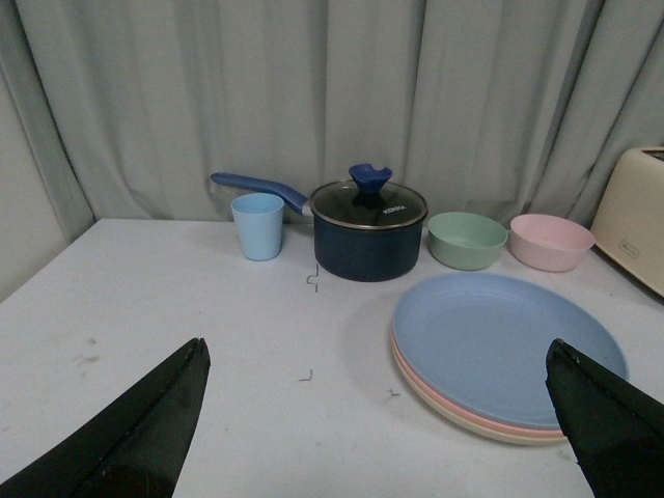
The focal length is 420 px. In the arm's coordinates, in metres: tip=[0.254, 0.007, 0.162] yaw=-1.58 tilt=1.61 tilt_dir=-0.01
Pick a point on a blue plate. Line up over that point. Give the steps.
Blue plate: pixel (475, 334)
Spot straight below the gripper: below the image
Error right in the image ~ 0.164 m
Error up in the image ~ 0.295 m
Image right, in the arm's axes = (cos(yaw), sin(yaw)) = (cos(-1.58), sin(-1.58)) = (-0.009, -1.000)
Image up, in the arm's axes = (-sin(yaw), cos(yaw)) = (1.000, -0.009)
Move = error right * image right + error up * image up = 0.164 * (-0.009, -1.000) + 0.295 * (1.000, -0.009) = (0.294, -0.167) m
Target = tip + move = (0.254, 0.007) + (0.294, -0.167) = (0.548, -0.160) m
Length of the move = sqrt(0.294**2 + (-0.167)**2) = 0.338 m
Lined up before moving (within 0.02 m)? 0.338 >= 0.02, so no
